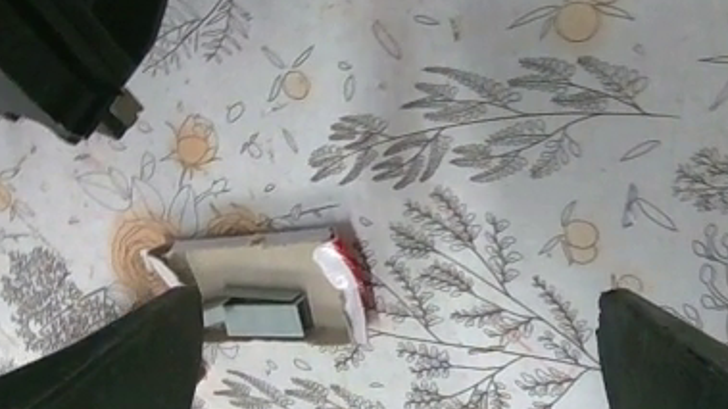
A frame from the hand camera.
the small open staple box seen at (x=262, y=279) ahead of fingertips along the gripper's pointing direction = 7.1 cm.
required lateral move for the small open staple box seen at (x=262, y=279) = Left.
